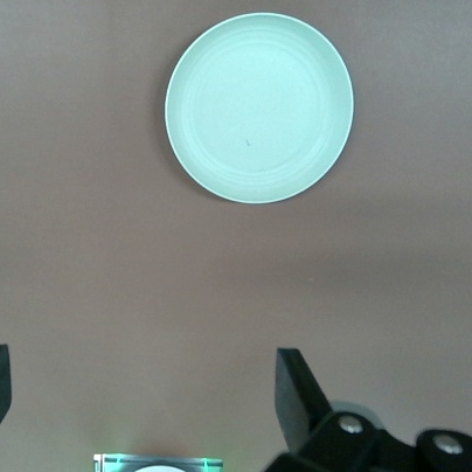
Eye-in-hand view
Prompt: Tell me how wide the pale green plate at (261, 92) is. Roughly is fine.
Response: Maybe 9 inches.

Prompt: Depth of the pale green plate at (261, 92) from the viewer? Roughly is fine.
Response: 22 inches from the camera.

